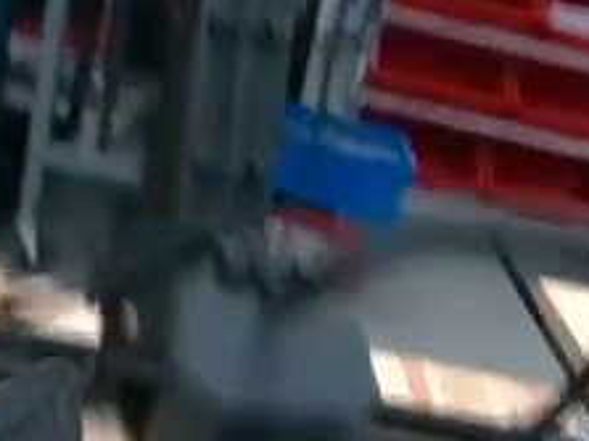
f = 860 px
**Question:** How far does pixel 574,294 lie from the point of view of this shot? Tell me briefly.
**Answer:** Looks like 3.4 ft.

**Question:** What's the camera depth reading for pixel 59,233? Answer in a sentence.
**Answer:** I'd estimate 8.6 ft.

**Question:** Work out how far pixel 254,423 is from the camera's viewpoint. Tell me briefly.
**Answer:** Roughly 0.8 ft from the viewpoint.

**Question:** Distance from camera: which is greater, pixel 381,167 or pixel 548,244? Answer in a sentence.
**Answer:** I'd go with pixel 548,244.

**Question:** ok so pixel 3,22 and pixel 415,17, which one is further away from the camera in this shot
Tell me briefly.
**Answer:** Looks like pixel 415,17.

